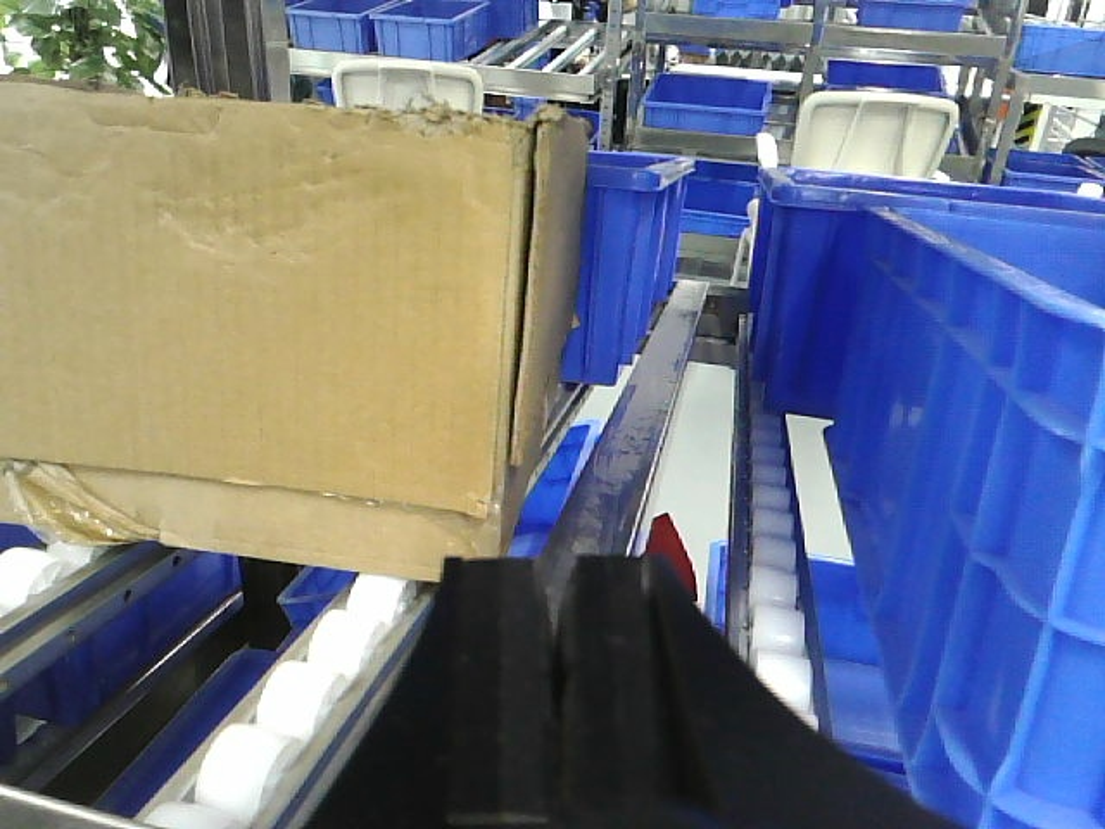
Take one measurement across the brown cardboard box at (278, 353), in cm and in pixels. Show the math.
Actual span ~ 19.2 cm
Opposite edges: (267, 556), (293, 106)
Span in pixels = sqrt((293 - 267)**2 + (556 - 106)**2) = 451 px
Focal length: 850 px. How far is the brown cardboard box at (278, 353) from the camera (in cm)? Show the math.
Distance = focal length * actual span / span in pixels = 850 * 19.2 / 451 = 36.2 cm
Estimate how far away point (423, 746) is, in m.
0.078
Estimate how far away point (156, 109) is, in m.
0.326
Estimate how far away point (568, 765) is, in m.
0.077
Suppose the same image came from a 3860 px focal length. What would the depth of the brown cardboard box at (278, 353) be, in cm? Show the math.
Distance = focal length * actual span / span in pixels = 3860 * 19.2 / 451 = 164.3 cm
